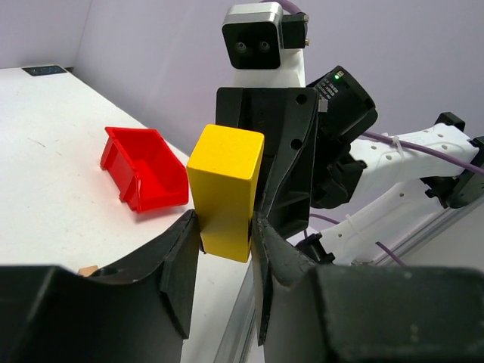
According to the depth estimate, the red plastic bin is 25.9 in from the camera.
